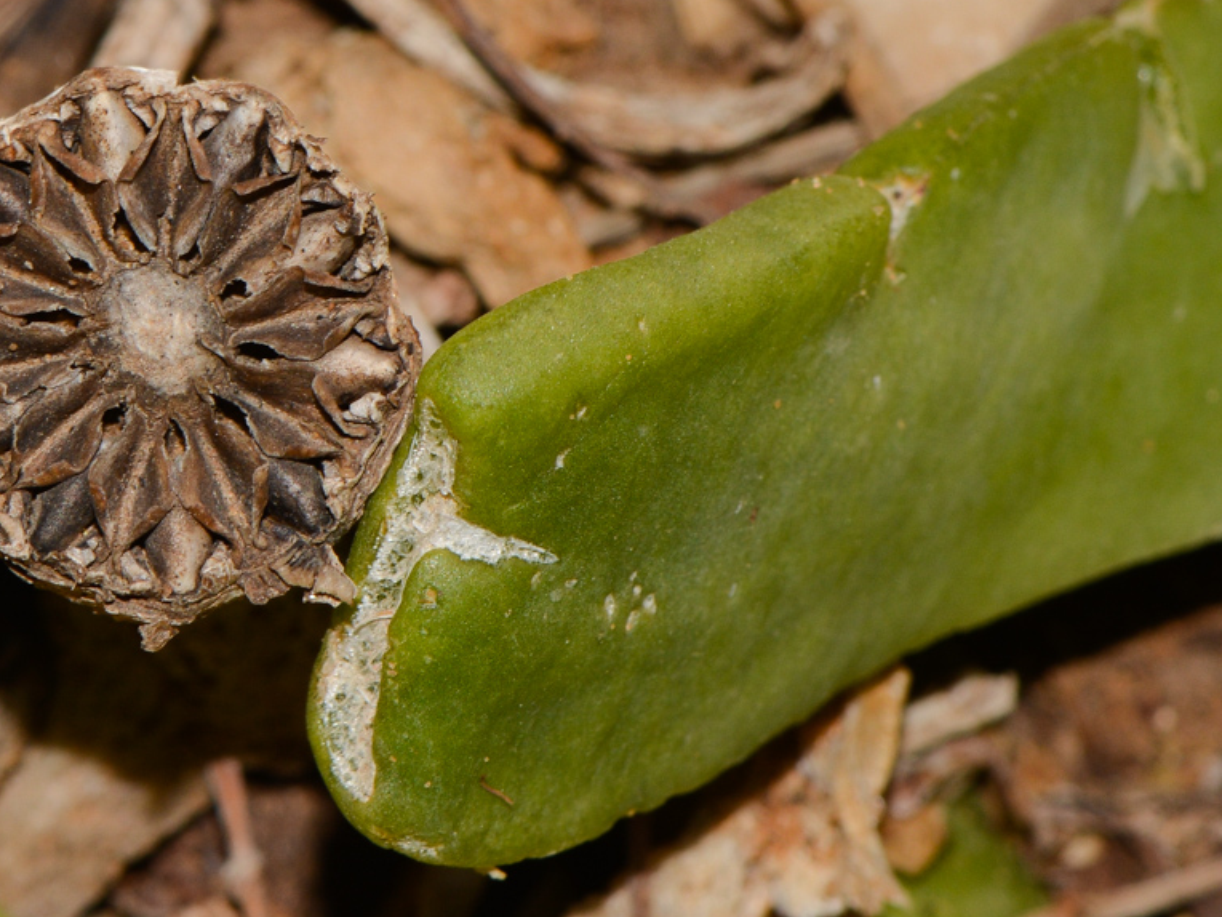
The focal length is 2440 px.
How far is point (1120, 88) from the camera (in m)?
0.084
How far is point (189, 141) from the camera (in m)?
0.069
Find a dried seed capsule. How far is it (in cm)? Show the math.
Position in the image: (152, 348)
Endpoints: (48, 96), (259, 599)
Span in the image = √((259 - 48)² + (599 - 96)²) = 545 px
Actual span ≈ 1.6 cm
Depth = focal length × actual span / span in the image = 2440 × 1.6 / 545 = 7.2 cm
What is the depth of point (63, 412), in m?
0.071
